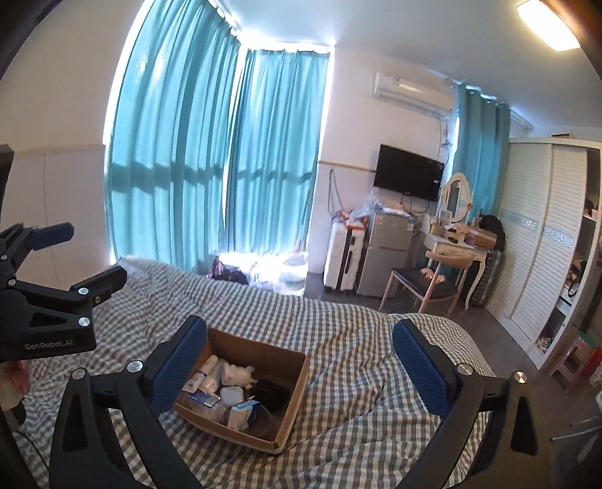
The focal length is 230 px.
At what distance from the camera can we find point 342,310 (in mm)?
674

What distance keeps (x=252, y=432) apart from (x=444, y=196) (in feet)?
8.15

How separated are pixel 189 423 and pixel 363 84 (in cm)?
263.4

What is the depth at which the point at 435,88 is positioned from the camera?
1701 mm

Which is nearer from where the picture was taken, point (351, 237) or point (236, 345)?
point (236, 345)

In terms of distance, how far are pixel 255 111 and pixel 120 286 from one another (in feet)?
8.00

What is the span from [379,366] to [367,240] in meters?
1.56

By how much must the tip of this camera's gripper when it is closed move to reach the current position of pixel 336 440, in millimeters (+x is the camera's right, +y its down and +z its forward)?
(59, 282, 166)

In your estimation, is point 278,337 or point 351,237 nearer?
point 278,337

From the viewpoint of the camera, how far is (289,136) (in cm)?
214.4

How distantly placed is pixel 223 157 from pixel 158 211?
1075mm

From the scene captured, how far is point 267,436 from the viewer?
0.32 meters

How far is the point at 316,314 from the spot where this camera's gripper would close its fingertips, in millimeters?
548

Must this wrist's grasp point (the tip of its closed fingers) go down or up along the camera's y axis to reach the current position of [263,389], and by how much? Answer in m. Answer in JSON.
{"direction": "down", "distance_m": 0.222}

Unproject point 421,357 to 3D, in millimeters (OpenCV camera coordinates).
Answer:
(50, 44, 80)

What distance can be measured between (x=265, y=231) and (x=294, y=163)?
78.5 centimetres

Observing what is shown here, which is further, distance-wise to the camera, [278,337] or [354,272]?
[354,272]

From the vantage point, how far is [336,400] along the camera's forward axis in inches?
15.25

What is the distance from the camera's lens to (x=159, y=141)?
1.07 m

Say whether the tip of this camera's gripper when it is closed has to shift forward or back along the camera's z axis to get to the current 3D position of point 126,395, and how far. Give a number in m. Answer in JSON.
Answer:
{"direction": "back", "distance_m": 0.082}

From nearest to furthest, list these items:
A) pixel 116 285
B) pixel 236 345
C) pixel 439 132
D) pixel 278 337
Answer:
pixel 116 285 < pixel 236 345 < pixel 278 337 < pixel 439 132

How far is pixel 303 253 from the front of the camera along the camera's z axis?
6.298 feet

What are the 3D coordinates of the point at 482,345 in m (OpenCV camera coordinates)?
(1.605, 0.825, 1.469)

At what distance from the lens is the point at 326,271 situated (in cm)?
213.6

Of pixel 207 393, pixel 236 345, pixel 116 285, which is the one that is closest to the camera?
pixel 116 285

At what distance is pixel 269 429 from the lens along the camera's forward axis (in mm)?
327

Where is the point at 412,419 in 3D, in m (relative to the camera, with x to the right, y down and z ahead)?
(0.197, 0.298, 0.298)
